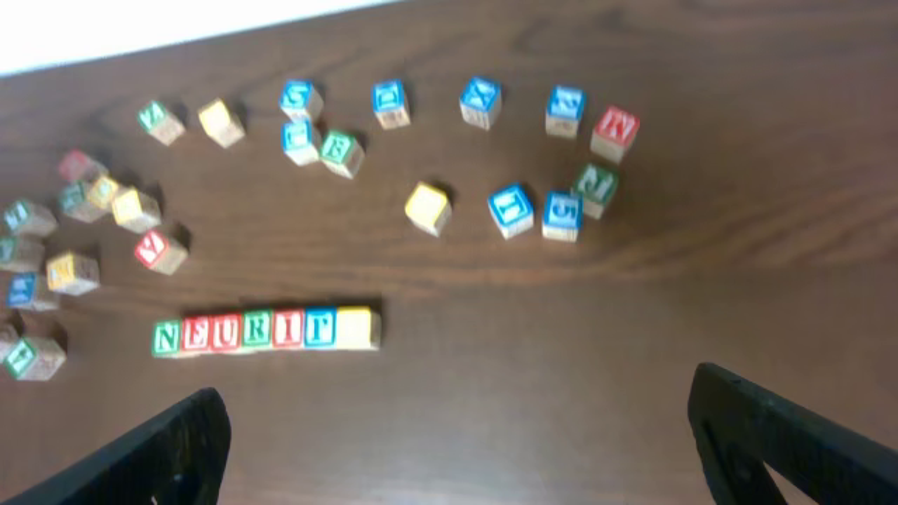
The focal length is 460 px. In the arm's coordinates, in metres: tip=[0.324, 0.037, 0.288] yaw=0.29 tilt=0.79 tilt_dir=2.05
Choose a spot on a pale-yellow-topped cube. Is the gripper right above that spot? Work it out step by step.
Pale-yellow-topped cube: pixel (428, 209)
Where the gripper would land: (513, 414)
Gap right in the image: about -0.066 m
Gap up in the image: about 0.172 m
Image right, in the arm's axes = (cos(yaw), sin(yaw)) = (cos(0.29), sin(0.29)) = (0.958, 0.286)
Image up, in the arm's axes = (-sin(yaw), cos(yaw)) = (-0.286, 0.958)
Move = gap right * image right + gap up * image up = -0.066 * (0.958, 0.286) + 0.172 * (-0.286, 0.958) = (-0.112, 0.146) m
New position = tip + move = (0.324, 0.037) + (-0.112, 0.146) = (0.212, 0.183) m
Length of the move = sqrt((-0.112)^2 + 0.146^2) = 0.184 m
Lined up (within 0.02 m)? 0.184 >= 0.02, so no
